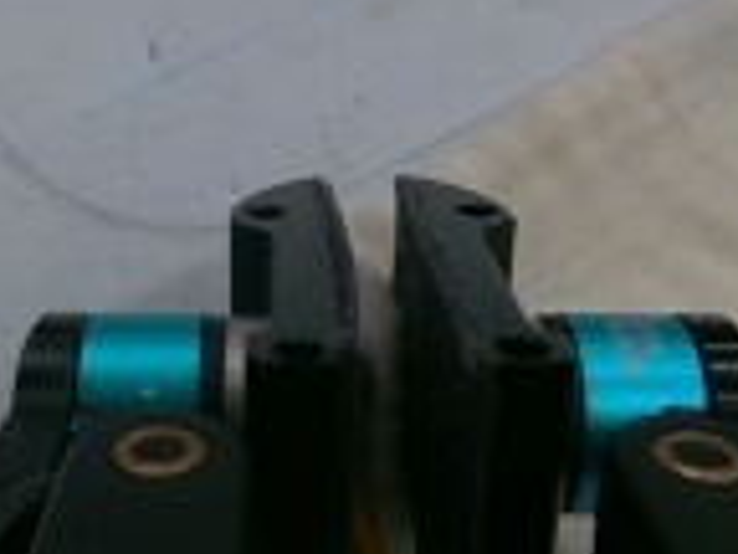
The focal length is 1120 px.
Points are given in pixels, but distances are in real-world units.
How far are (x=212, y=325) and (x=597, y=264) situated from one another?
56 millimetres

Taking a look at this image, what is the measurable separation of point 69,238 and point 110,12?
3.3 cm

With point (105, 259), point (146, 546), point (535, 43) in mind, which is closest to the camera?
point (146, 546)

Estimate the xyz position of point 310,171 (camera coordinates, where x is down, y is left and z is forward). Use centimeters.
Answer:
(-1.2, 0.7, 12.8)

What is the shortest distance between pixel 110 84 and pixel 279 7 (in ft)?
0.080

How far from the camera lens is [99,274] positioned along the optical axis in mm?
117

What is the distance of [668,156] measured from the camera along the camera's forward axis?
0.137 metres

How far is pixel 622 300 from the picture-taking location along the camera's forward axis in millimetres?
120

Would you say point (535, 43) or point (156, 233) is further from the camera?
point (535, 43)

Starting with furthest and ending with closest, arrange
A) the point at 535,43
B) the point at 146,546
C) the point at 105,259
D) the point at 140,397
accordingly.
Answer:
the point at 535,43 > the point at 105,259 > the point at 140,397 > the point at 146,546

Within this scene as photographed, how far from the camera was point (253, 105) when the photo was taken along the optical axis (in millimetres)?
131

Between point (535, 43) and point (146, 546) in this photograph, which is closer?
point (146, 546)

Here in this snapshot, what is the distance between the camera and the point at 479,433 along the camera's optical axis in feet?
0.255

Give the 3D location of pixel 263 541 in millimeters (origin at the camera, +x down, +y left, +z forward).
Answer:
(18, 8, 78)

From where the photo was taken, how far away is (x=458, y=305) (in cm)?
8.4

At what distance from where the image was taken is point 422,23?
0.465 ft

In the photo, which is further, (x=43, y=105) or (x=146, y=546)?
(x=43, y=105)

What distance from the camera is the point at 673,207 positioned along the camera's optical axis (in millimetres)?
134

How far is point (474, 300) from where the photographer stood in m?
0.084

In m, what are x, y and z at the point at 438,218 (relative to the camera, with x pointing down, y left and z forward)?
(-0.005, -0.006, 0.096)

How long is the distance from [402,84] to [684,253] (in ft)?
0.125
